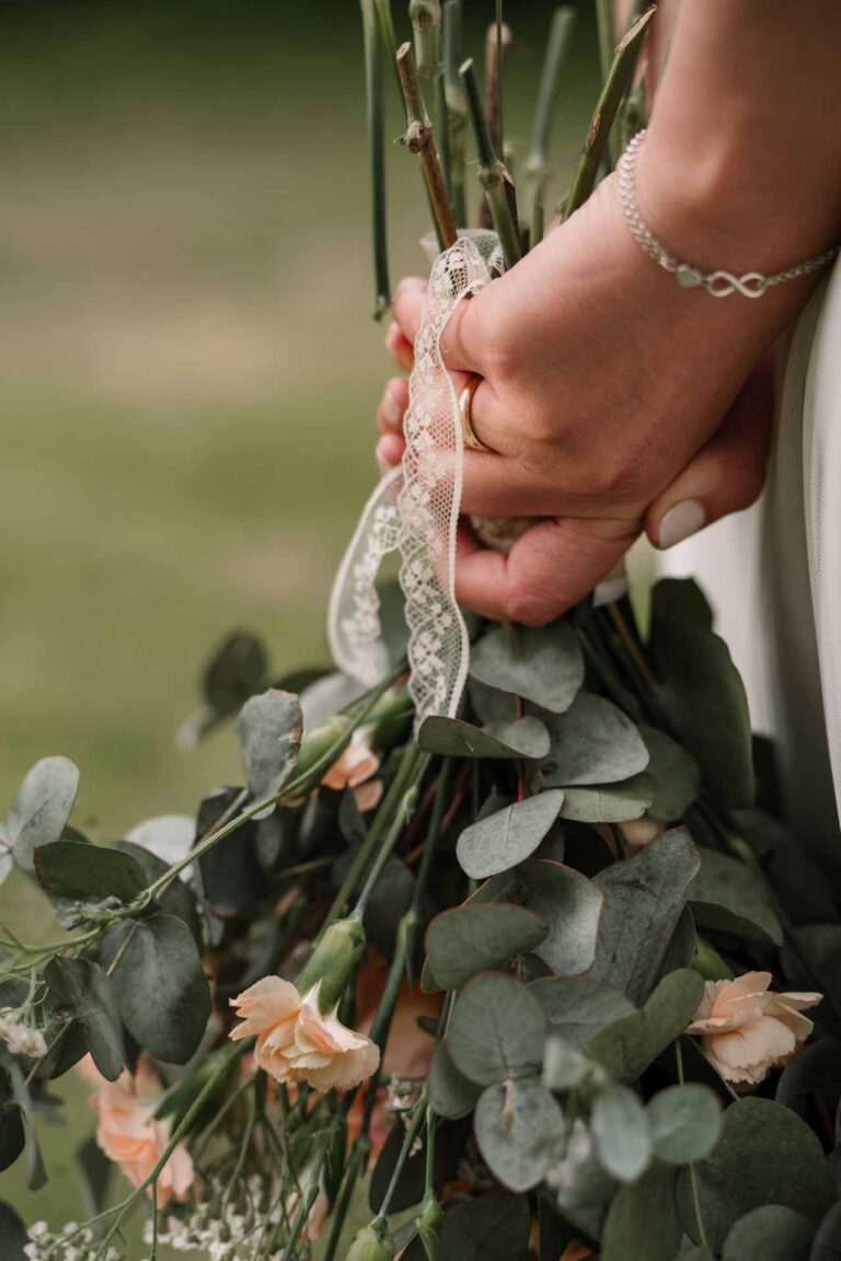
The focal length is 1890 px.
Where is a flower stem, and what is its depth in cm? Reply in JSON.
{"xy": [546, 116], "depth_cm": 64.1}
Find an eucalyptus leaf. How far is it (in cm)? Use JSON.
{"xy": [706, 705], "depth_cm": 57.0}
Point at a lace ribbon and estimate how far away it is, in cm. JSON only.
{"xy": [415, 516], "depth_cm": 56.1}
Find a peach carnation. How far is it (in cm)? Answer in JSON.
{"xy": [301, 1037], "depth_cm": 46.8}
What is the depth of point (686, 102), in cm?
46.9
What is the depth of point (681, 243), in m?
0.48
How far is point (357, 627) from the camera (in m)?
0.61
